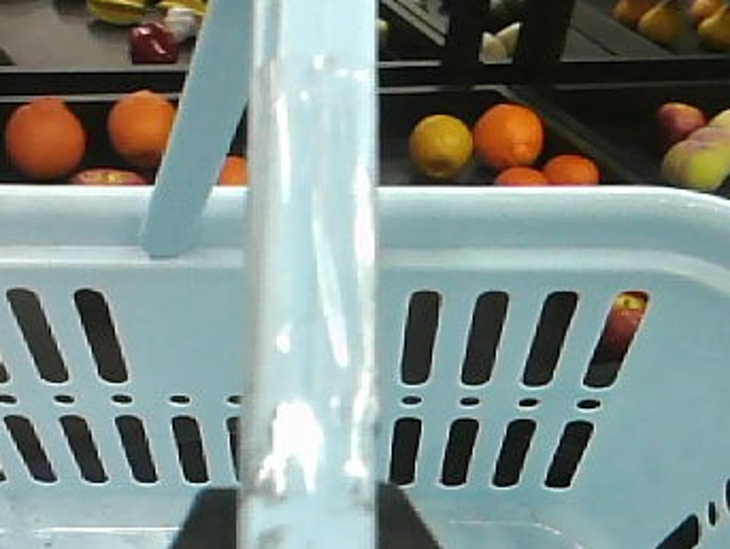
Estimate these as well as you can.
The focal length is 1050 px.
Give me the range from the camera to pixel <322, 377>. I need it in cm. approximately 10.5 cm
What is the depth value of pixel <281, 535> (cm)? approximately 9.7 cm
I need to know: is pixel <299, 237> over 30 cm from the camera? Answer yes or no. no
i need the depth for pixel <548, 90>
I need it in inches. approximately 62.1 in
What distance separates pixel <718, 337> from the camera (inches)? approximately 10.0 in
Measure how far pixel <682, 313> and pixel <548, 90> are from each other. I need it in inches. approximately 53.8 in
